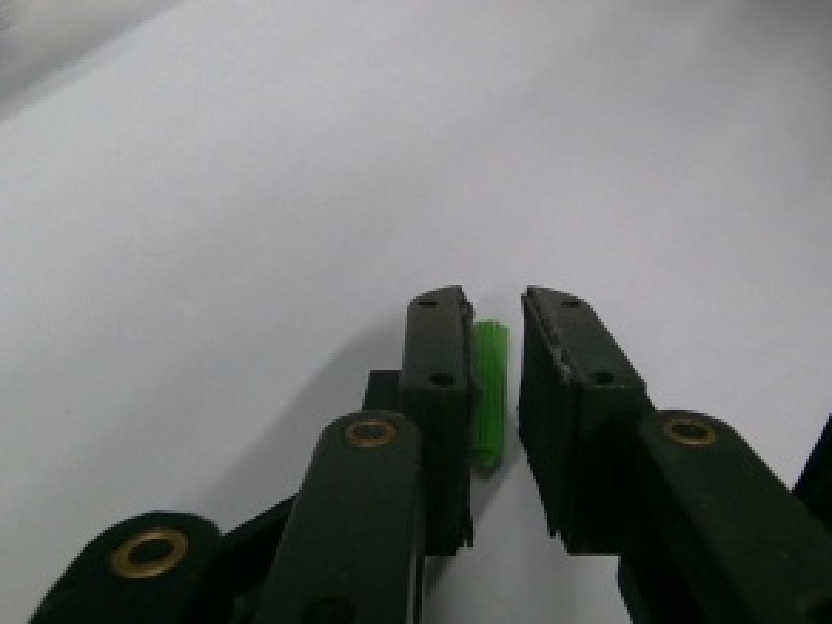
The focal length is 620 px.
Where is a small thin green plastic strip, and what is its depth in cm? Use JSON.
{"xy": [488, 443], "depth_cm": 9.8}
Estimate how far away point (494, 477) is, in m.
0.107
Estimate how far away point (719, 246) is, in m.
0.144
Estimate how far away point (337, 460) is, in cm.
6.7
